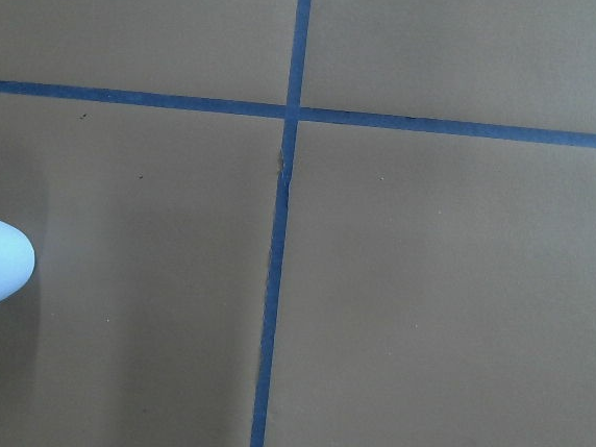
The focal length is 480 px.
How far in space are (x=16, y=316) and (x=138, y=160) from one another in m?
0.15

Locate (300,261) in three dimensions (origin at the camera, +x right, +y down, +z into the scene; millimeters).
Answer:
(2, 28, 364)

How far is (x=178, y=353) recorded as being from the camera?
0.36 metres

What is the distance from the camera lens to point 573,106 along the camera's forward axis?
1.188 ft

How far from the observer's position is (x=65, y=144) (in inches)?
14.57

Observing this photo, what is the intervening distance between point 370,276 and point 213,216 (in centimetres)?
12.8

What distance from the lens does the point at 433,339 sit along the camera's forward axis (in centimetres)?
36.1

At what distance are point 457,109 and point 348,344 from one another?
0.638 feet

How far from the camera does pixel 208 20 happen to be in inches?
14.55

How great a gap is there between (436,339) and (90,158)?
0.30 m

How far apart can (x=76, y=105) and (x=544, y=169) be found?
35.8cm

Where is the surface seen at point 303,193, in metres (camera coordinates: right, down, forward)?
(0.004, -0.023, 0.365)

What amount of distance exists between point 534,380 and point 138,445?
11.91 inches

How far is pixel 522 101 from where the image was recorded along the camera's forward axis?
36.3cm

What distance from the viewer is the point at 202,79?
369 millimetres

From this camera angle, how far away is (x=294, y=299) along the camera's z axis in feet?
1.19

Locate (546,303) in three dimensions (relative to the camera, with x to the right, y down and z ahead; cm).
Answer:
(18.5, 6.0, 36.0)

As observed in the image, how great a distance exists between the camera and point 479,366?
360 millimetres
